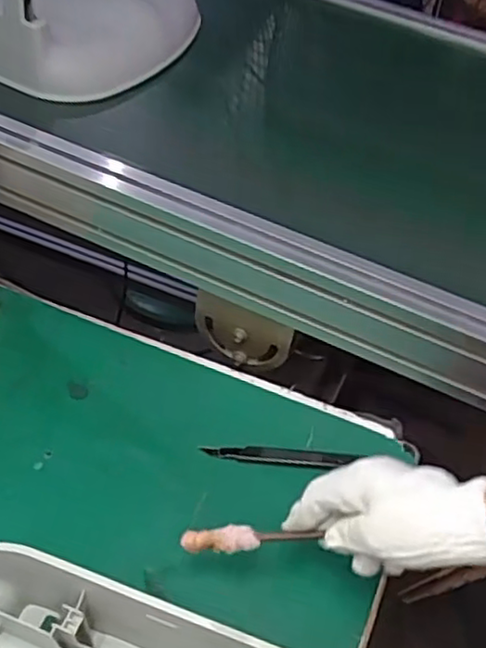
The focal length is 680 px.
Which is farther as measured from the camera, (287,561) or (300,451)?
(300,451)

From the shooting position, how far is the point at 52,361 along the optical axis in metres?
0.688

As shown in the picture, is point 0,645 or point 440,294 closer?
point 0,645

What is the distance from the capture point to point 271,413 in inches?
25.77

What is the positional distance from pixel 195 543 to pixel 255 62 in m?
0.580

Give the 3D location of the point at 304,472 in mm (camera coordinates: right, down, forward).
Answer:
(55, 133, 605)

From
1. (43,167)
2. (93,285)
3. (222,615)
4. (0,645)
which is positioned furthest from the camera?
(93,285)

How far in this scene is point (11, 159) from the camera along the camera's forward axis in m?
0.663

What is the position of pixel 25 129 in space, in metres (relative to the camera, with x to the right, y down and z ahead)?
(-0.214, -0.191, 0.670)

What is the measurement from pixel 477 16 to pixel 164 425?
1575mm

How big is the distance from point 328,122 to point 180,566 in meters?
0.538

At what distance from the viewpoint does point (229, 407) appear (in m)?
0.658

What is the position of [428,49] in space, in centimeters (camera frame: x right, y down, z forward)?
(25.0, -36.9, 92.2)

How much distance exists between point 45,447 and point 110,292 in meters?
1.164

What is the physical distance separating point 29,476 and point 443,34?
77.5 centimetres

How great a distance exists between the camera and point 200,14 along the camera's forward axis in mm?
874

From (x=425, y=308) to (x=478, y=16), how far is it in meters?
1.456

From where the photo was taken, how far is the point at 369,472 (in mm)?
469

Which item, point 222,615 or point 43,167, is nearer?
point 222,615

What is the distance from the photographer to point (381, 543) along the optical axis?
43.8 cm

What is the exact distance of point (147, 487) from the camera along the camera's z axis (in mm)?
601

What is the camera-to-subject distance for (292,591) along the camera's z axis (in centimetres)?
54.0

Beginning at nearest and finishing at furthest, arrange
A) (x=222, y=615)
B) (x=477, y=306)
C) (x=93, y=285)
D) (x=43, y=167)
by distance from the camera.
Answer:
(x=222, y=615), (x=477, y=306), (x=43, y=167), (x=93, y=285)
